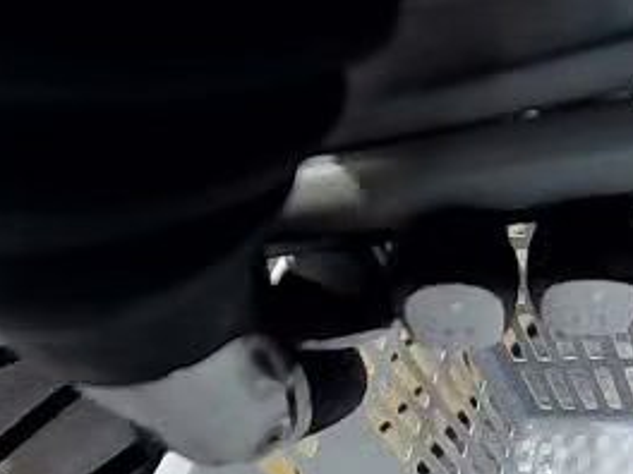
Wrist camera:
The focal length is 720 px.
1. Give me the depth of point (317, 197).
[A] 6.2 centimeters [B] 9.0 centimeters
B
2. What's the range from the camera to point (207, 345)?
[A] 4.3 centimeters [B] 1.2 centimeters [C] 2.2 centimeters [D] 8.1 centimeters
D
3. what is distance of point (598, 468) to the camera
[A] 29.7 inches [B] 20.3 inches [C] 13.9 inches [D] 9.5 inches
C
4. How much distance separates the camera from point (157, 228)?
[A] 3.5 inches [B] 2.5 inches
B
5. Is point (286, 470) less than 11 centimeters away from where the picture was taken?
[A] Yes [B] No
B
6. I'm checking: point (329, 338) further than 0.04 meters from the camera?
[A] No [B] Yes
B
